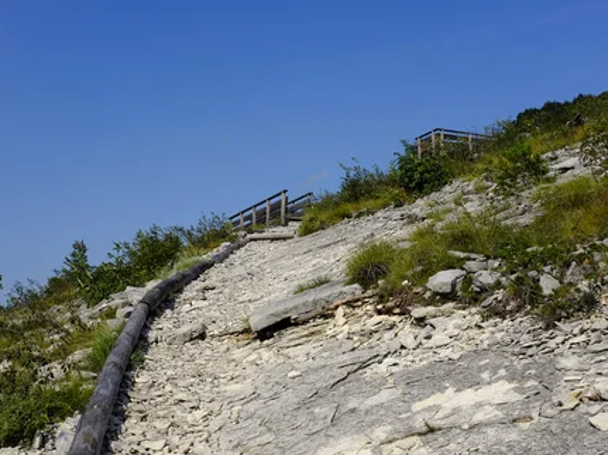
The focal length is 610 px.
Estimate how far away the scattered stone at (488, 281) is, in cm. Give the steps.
Opposite edges: (472, 278), (500, 278)
Actual size ≈ 30.8 cm
Size in the image = 500 - 472 = 28 px
Depth = focal length · actual size / size in the image = 610 · 30.8 / 28 = 671.0 cm
